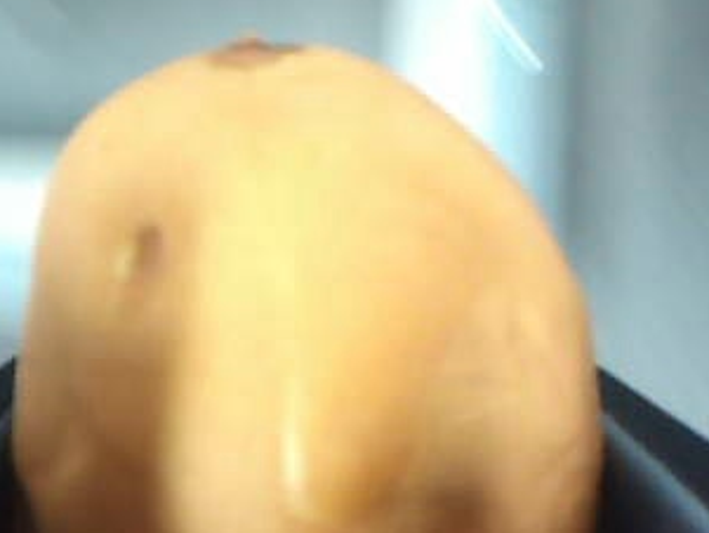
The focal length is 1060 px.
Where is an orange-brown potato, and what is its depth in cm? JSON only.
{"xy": [307, 392], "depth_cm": 8.1}
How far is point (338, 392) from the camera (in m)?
0.081
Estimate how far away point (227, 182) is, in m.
0.088
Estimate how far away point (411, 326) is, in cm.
8.5
